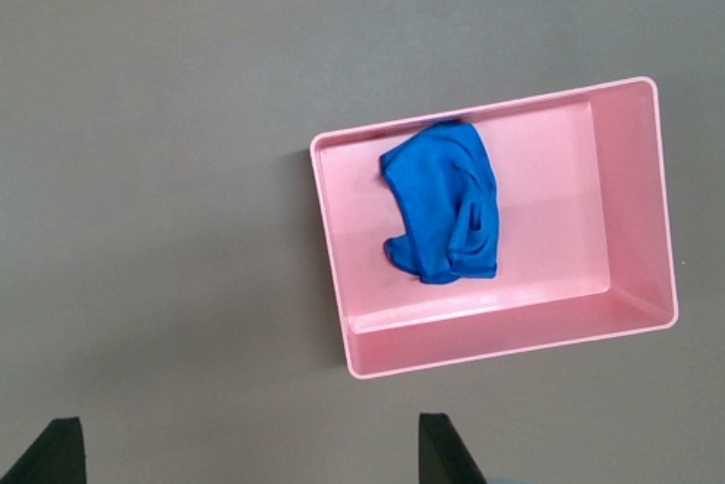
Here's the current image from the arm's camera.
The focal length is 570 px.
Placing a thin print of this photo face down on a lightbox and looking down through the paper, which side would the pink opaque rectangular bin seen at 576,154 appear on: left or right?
Left
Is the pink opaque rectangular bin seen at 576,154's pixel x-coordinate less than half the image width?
No
